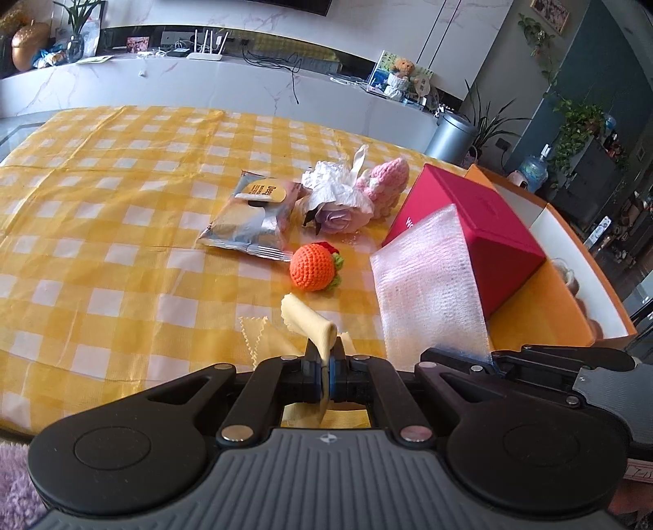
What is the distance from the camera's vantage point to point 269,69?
133.5 centimetres

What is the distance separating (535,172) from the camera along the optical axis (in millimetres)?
2078

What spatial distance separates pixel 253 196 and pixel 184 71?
1547mm

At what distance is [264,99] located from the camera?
1458 mm

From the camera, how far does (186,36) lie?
1.233 metres

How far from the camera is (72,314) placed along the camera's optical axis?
17.4 centimetres

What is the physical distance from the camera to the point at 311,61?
5.062 ft

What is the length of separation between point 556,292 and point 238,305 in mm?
293

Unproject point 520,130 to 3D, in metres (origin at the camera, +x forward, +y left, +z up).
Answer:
(2.030, -1.654, 1.232)

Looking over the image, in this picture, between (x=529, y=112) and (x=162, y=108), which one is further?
(x=529, y=112)

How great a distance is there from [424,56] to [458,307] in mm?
2068

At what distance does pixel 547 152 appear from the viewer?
202.6 cm

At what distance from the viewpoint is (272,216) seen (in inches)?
10.63

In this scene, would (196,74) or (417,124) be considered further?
(417,124)

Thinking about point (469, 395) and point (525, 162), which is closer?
point (469, 395)

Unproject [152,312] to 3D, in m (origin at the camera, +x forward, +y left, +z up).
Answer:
(0.206, 0.136, -0.030)

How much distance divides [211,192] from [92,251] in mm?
154

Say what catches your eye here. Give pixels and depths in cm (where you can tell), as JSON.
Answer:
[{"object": "red box", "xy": [469, 228]}, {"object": "silver snack packet", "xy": [249, 220], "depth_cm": 26.6}, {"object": "orange crocheted fruit", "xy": [312, 267], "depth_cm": 25.2}, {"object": "pink knitted toy", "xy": [388, 183], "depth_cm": 33.7}, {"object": "yellow checked cloth", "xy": [101, 244], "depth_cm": 22.6}, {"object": "pale yellow cloth", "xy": [310, 322], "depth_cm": 13.6}]
